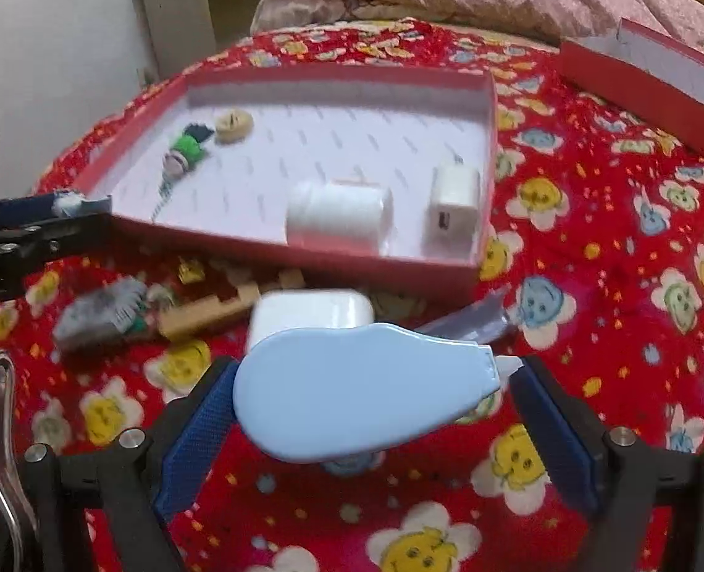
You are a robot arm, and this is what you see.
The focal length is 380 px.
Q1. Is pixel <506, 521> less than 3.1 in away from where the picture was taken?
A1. nope

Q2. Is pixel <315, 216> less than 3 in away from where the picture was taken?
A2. nope

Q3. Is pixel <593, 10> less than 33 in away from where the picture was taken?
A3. yep

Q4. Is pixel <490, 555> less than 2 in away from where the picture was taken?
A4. nope

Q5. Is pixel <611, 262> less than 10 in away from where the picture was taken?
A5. yep

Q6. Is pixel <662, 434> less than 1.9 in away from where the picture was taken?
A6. nope

